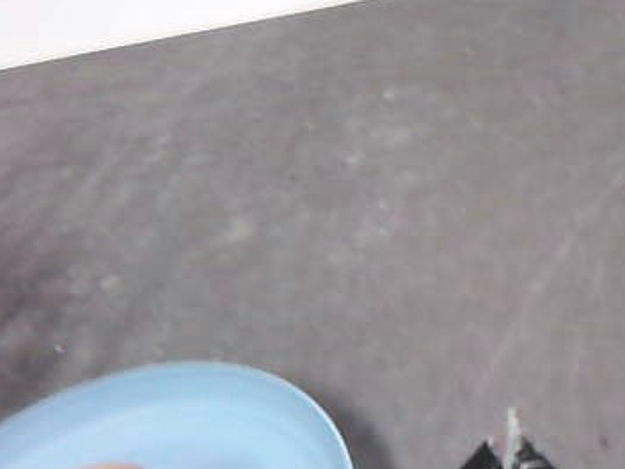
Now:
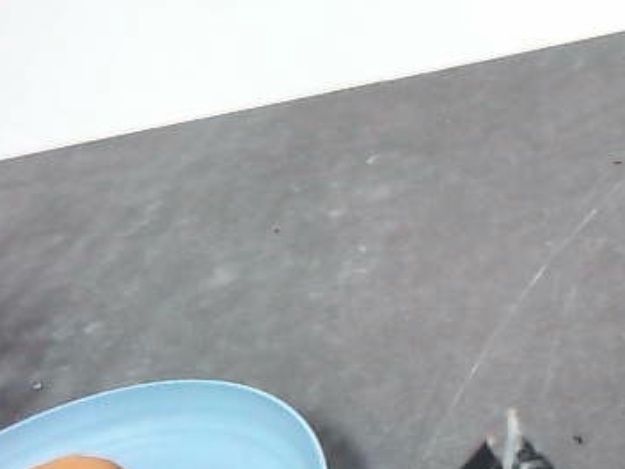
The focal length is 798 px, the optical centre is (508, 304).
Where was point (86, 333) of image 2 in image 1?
[103, 288]
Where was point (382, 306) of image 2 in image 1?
[404, 275]
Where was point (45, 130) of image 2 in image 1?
[46, 40]
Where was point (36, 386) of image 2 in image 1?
[56, 348]
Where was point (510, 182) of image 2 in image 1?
[535, 132]
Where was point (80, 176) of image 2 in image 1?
[86, 97]
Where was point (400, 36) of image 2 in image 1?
out of view
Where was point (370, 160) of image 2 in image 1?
[387, 95]
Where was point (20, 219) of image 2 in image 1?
[27, 146]
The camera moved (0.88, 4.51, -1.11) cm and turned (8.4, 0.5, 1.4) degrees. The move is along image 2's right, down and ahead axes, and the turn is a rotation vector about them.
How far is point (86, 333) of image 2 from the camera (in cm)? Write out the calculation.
In image 1: (103, 288)
Lens distortion: small
Without the rotation = (103, 288) rotated by (-8.4, -0.5, -1.4) degrees = (92, 416)
Disparity in y = 416 - 333 = 83 px
Pixels from centre = 416 - 304 = 112 px
Depth = (focal length * move down - pixels from centre * move ahead) / disparity = (798 * 4.51 - 112 * (-1.11)) / 83 = (3598.98 - (-124.32)) / 83 = 3723.3 / 83 = 44.9 cm
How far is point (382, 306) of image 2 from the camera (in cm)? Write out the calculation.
In image 1: (404, 275)
Lens distortion: small
Without the rotation = (404, 275) rotated by (-8.4, -0.5, -1.4) degrees = (397, 395)
Disparity in y = 395 - 306 = 89 px
Pixels from centre = 395 - 304 = 91 px
Depth = (focal length * move down - pixels from centre * move ahead) / disparity = (798 * 4.51 - 91 * (-1.11)) / 89 = (3598.98 - (-101.01)) / 89 = 3699.99 / 89 = 41.6 cm
